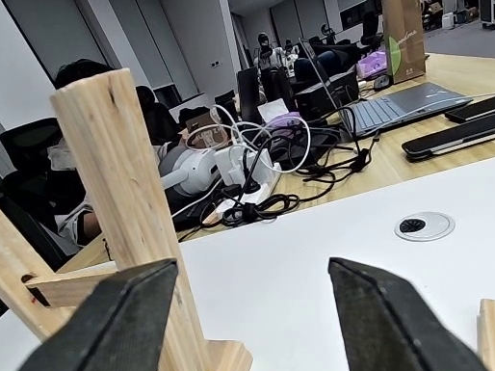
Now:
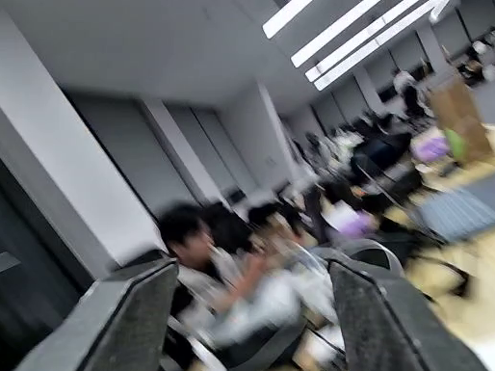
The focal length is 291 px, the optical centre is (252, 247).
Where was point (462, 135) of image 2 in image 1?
[402, 48]
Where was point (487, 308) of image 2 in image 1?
[373, 178]
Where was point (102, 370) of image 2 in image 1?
on the gripper
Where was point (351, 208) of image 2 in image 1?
[286, 106]
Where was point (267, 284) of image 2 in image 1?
[185, 154]
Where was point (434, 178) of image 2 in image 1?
[369, 92]
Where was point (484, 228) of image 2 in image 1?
[392, 125]
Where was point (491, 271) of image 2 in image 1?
[386, 154]
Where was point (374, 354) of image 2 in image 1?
on the gripper
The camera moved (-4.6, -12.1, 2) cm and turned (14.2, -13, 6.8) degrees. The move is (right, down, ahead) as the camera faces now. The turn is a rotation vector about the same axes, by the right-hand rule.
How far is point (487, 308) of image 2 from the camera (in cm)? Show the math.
In image 1: (373, 178)
Lens distortion: small
Corrected for the turn = (373, 178) rotated by (-14.2, 13, -6.8) degrees = (448, 228)
Parallax in y = 228 - 308 = -80 px
Pixels from centre = 228 - 247 = -19 px
Depth = (focal length * move down - pixels from centre * move ahead) / parallax = (291 * (-12.1) - (-19) * 2) / (-80) = (-3521.1 - (-38)) / (-80) = -3483.1 / (-80) = 43.5 cm
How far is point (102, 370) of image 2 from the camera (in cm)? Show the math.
In image 1: it moves with the camera, so can't triangulate
Estimated depth: about 5.8 cm
